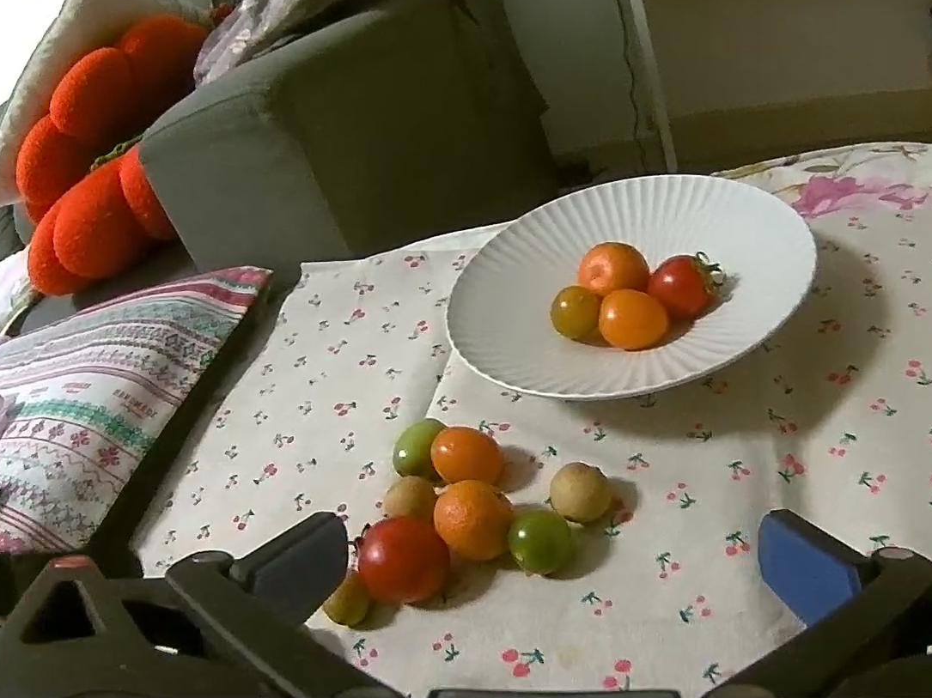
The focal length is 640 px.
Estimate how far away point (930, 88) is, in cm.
113.0
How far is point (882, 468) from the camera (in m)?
0.257
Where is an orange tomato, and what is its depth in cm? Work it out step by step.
Position in the image: (631, 317)
Opposite edges: (600, 319), (668, 319)
Size in the image = 668 - 600 = 68 px
True size ≈ 3.7 cm
Depth = focal length * true size / size in the image = 640 * 3.7 / 68 = 34.8 cm
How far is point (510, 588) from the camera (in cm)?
26.5
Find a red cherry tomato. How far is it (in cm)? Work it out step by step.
Position in the image: (684, 282)
Opposite edges: (664, 261), (709, 306)
Size in the image = sqrt((709 - 664)^2 + (306 - 261)^2) = 64 px
True size ≈ 3.5 cm
Depth = focal length * true size / size in the image = 640 * 3.5 / 64 = 35.0 cm
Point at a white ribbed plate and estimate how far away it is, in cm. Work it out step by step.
Position in the image: (502, 332)
Opposite edges: (447, 328), (814, 245)
Size in the image = sqrt((814 - 447)^2 + (328 - 245)^2) = 376 px
True size ≈ 20.8 cm
Depth = focal length * true size / size in the image = 640 * 20.8 / 376 = 35.4 cm
